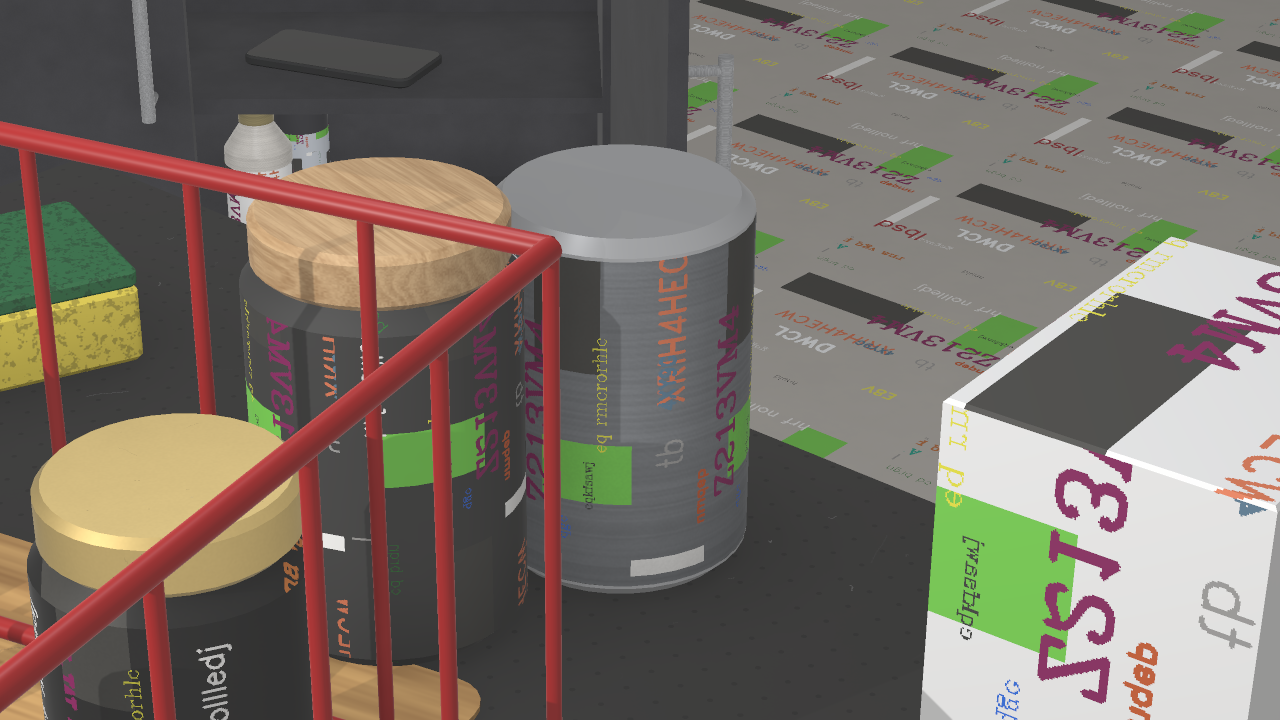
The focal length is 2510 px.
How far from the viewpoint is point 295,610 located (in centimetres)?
55.4

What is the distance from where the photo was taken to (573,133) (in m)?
2.277

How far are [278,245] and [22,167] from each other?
0.065 meters

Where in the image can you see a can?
(641, 362)

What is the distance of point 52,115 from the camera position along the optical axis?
2.011 metres

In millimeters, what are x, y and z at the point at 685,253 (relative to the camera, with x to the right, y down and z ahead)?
(12, -28, 661)

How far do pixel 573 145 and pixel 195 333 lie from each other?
5.546 ft

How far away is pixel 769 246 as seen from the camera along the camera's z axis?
2576 millimetres

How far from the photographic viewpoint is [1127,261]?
255.1 cm

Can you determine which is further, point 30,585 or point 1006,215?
point 1006,215

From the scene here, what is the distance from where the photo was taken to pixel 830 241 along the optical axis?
2588 mm

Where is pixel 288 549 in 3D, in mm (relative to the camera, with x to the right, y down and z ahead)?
(-77, 42, 550)

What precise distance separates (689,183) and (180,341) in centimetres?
23.4

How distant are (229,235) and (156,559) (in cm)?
51.0

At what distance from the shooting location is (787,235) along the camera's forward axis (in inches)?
102.40

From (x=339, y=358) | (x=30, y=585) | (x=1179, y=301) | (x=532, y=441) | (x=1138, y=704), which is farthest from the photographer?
(x=532, y=441)

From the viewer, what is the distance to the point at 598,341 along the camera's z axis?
66.9cm

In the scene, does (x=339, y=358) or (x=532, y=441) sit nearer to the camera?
(x=339, y=358)
